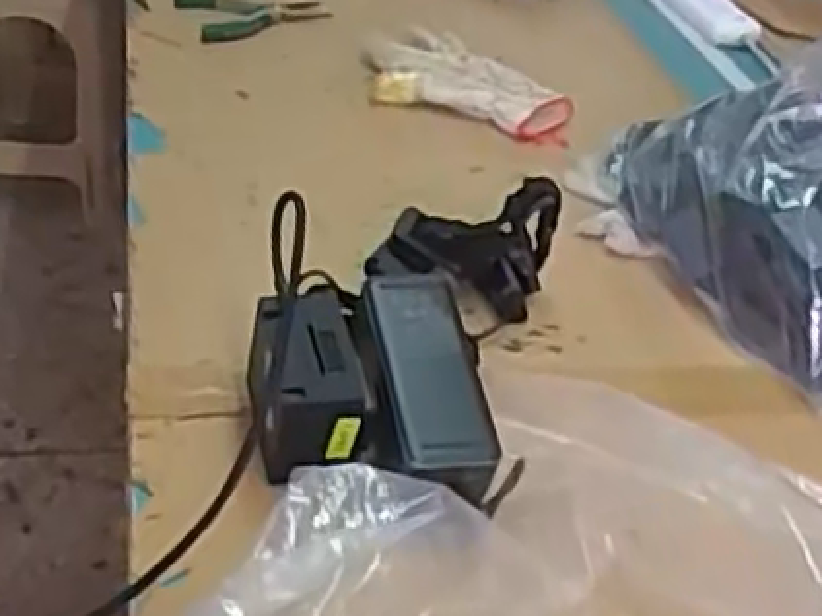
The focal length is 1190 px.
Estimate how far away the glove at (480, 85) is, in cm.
108.1
